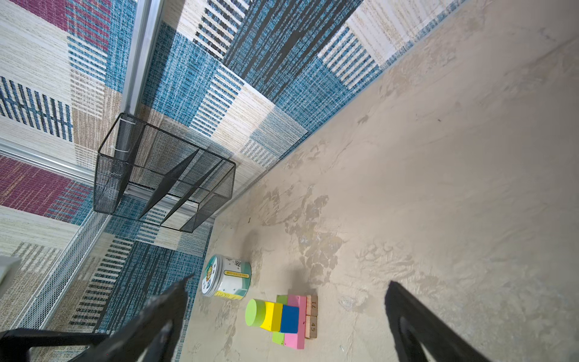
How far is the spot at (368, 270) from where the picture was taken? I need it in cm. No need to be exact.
It's 26 centimeters away.
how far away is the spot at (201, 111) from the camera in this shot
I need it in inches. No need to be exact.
Roughly 21 inches.
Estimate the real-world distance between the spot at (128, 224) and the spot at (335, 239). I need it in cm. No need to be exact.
Approximately 79 centimeters.
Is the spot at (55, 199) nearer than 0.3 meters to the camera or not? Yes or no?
No
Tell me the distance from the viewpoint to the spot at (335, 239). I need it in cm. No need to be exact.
Roughly 33 centimeters from the viewpoint.
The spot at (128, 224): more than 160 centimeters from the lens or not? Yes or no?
No
